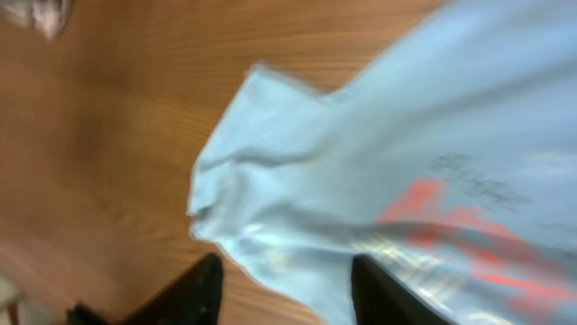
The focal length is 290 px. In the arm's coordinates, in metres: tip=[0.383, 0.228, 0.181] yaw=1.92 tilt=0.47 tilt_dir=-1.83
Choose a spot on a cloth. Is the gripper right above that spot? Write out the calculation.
Cloth: at (409, 168)
Where the gripper would land: (367, 168)
Offset right in the picture ≈ 0.035 m
Offset up in the picture ≈ 0.003 m
Picture right, in the arm's axes = (cos(yaw), sin(yaw)) = (cos(1.92), sin(1.92)) = (-0.342, 0.940)
Picture up, in the arm's axes = (-sin(yaw), cos(yaw)) = (-0.940, -0.342)
Move = offset right × picture right + offset up × picture up = 0.035 × (-0.342, 0.940) + 0.003 × (-0.940, -0.342) = (-0.015, 0.032) m
Target = tip + move = (0.383, 0.228) + (-0.015, 0.032) = (0.368, 0.260) m
Length of the move = √((-0.015)² + 0.032²) = 0.035 m
Lined up (within 0.02 m)? 0.035 ≥ 0.02, so no
